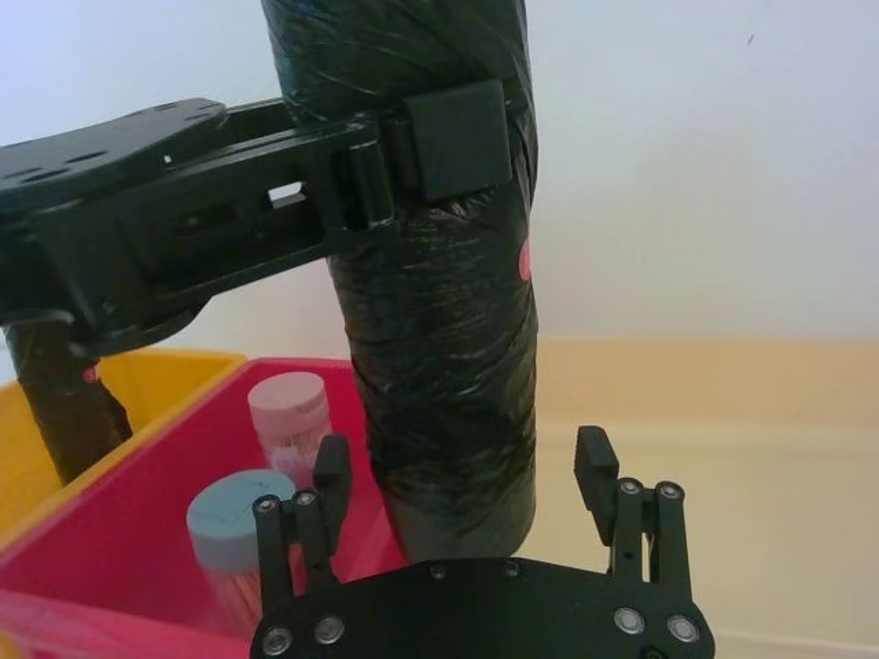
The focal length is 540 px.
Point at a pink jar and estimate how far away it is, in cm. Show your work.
Location: (289, 404)
Opposite edges: (259, 438), (329, 424)
Size in pixels = sqrt((329 - 259)^2 + (438 - 424)^2) = 71 px
Actual size ≈ 4.5 cm
Depth = focal length * actual size / size in pixels = 540 * 4.5 / 71 = 34.2 cm
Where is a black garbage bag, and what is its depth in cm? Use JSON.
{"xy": [437, 295], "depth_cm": 11.2}
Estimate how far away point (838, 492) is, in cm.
35.4
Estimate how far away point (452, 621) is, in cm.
8.7
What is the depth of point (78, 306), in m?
0.09
